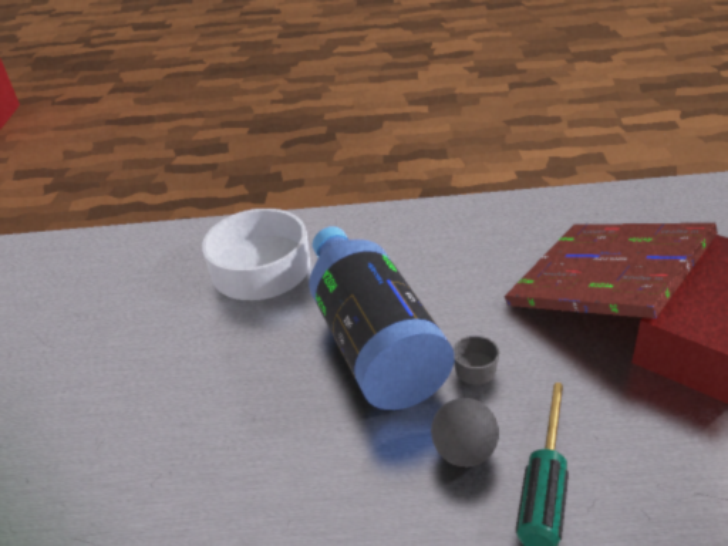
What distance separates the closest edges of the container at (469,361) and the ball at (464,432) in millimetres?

37

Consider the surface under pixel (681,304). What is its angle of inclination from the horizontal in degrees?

0

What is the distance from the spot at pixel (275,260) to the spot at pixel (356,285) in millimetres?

152

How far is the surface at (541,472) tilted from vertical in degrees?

82

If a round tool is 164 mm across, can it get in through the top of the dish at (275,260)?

no

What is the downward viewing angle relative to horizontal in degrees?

39

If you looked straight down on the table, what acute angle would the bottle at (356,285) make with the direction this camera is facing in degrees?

17

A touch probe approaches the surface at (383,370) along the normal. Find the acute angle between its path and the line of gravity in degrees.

90

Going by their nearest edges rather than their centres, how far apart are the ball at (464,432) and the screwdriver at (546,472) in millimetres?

20

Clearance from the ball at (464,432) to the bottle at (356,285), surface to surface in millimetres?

30

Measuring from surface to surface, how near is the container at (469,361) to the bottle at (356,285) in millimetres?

8

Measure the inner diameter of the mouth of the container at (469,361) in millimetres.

31

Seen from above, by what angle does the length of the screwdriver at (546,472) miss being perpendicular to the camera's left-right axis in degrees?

21

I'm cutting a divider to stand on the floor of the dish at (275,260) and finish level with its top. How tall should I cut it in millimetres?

28

